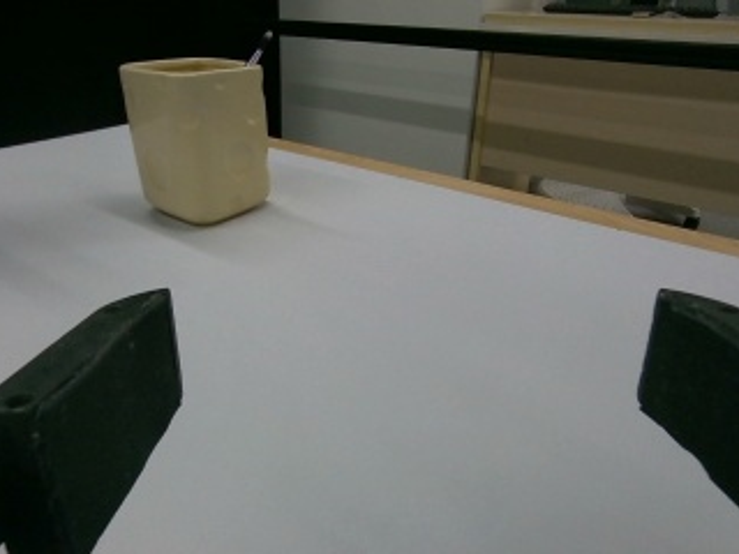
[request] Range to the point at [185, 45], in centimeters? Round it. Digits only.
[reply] 126
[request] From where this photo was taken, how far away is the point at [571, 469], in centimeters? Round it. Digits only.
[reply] 19
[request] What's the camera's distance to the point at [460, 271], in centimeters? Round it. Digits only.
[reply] 33
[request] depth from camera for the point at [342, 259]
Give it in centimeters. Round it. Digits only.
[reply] 34
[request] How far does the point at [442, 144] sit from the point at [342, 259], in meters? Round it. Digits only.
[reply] 1.32
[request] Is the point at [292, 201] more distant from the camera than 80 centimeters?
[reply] no
